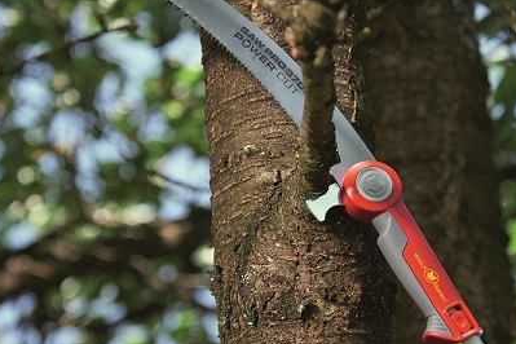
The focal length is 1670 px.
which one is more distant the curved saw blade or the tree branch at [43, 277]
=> the tree branch
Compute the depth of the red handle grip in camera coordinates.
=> around 5.0 ft
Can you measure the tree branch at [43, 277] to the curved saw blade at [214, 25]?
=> around 6.6 ft
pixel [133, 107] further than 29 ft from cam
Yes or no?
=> no
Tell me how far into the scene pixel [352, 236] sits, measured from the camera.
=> around 4.9 ft
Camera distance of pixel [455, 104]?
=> around 7.7 ft
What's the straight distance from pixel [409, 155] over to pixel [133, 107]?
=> around 6.5 ft
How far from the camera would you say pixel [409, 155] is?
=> around 7.5 ft
